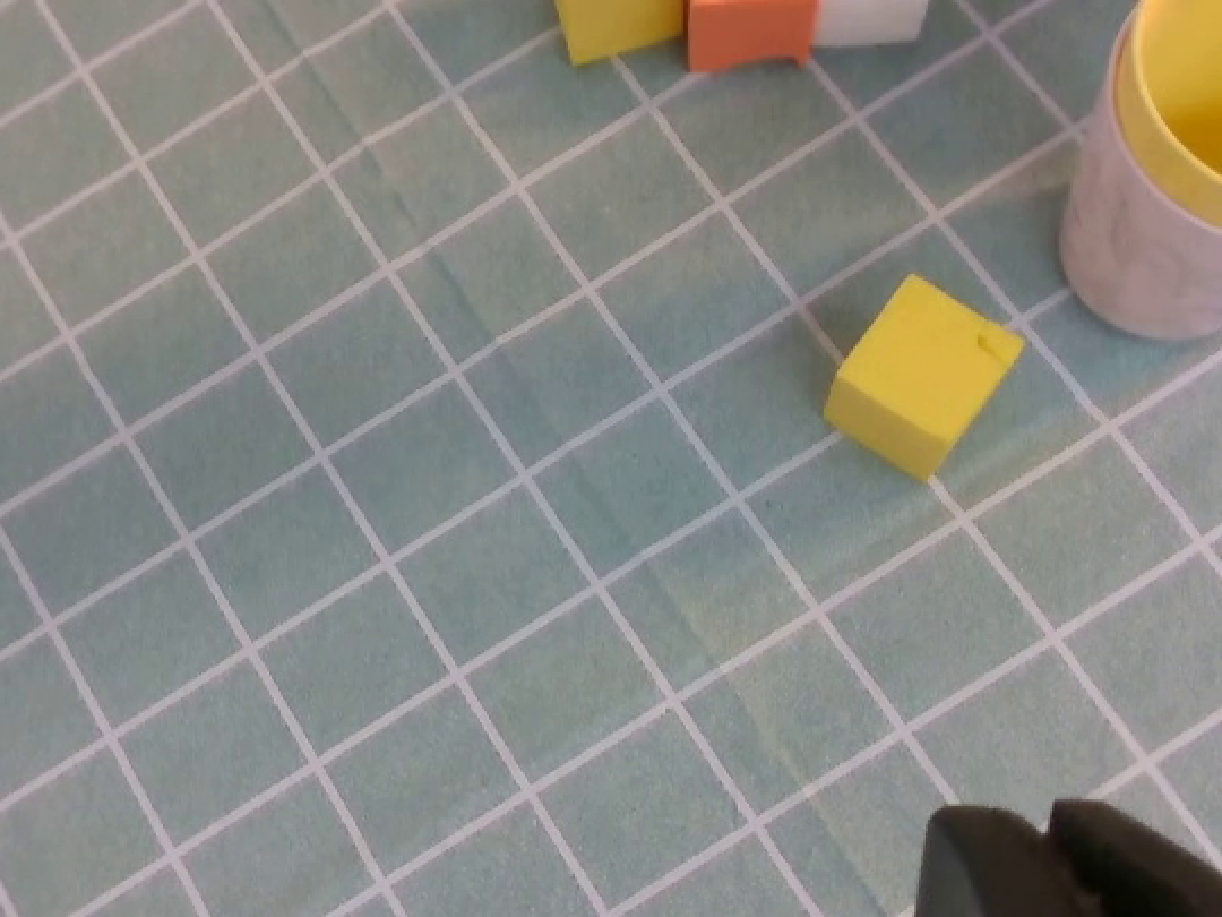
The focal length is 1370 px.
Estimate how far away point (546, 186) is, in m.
0.428
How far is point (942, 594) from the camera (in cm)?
38.4
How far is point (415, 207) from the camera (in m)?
0.432
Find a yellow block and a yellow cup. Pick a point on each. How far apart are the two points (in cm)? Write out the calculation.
Yellow block: at (917, 379), depth: about 36.2 cm
Yellow cup: at (1168, 78), depth: about 34.8 cm
Gap in the image plane: about 9.4 cm
Depth gap = 36.2 - 34.8 = 1.4 cm
Straight-line distance = sqrt(gap in the image plane^2 + depth gap^2) = sqrt(9.4^2 + 1.4^2) = 9.5 cm
